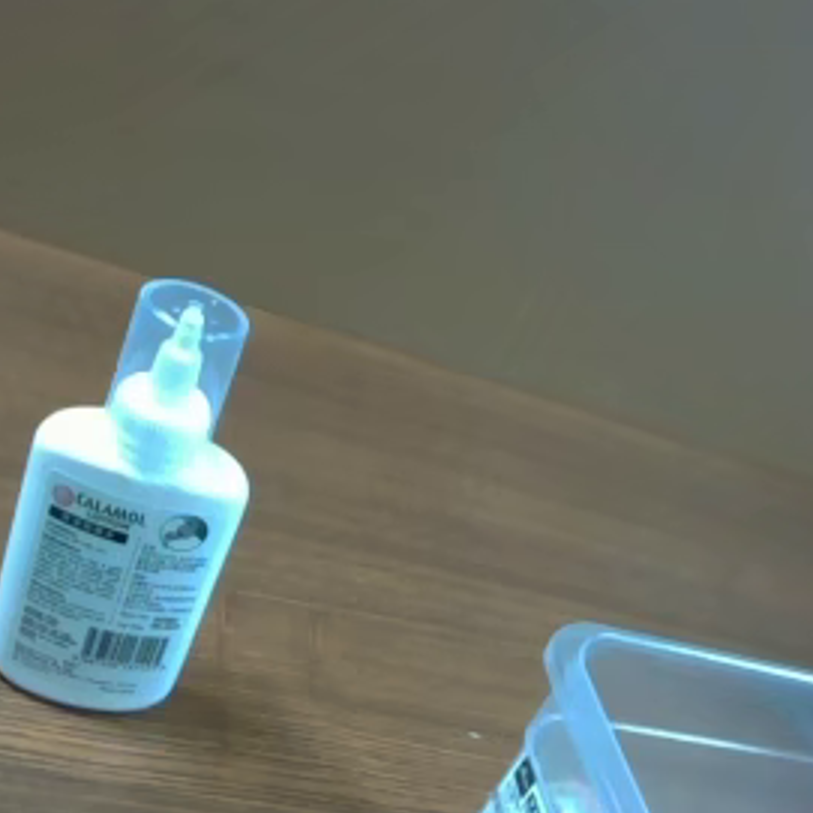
Q: If you stood beside the camera facing the same way as the lens, which side is the small white bottle at (133,499) on, right or left?
A: Left
Q: Is the small white bottle at (133,499) farther from the right or left edge of the photo?
A: Right
